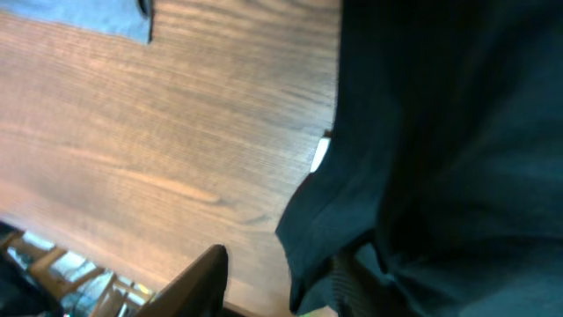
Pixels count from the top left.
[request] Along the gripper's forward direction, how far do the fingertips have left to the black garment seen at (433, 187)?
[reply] ~5.7 centimetres
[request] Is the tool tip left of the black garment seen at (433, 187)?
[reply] yep
